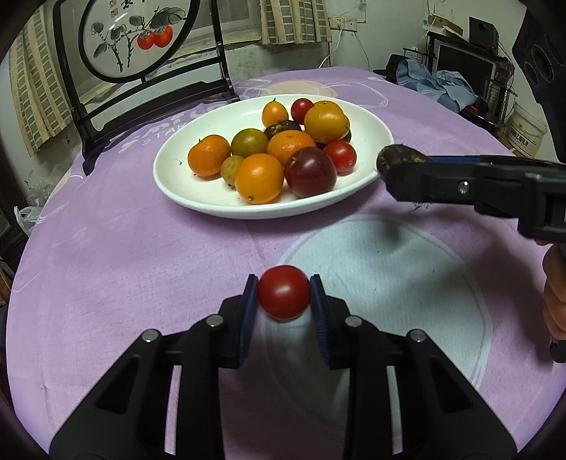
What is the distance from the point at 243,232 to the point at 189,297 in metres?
0.06

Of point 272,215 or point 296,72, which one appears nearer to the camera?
point 272,215

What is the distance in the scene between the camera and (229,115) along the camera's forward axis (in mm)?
286

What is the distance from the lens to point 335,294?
0.13 metres

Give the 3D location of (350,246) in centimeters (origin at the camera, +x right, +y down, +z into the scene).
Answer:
(4.8, 1.5, 15.0)

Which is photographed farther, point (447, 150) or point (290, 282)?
point (447, 150)

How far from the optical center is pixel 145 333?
0.209 ft

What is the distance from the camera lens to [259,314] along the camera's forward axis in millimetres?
124

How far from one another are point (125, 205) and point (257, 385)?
229 mm

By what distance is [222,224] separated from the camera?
171mm

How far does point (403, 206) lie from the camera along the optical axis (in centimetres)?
17.0

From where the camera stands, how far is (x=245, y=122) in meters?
0.29

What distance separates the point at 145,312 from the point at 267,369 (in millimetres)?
94

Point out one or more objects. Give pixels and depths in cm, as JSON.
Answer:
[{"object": "desk", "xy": [142, 265], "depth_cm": 14.9}, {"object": "cherry tomato", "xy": [284, 292], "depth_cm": 10.7}]

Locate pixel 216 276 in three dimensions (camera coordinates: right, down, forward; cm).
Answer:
(-4.6, 3.6, 14.2)

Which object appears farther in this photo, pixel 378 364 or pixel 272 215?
pixel 272 215

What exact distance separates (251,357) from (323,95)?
0.42m

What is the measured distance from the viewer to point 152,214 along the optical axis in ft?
0.62
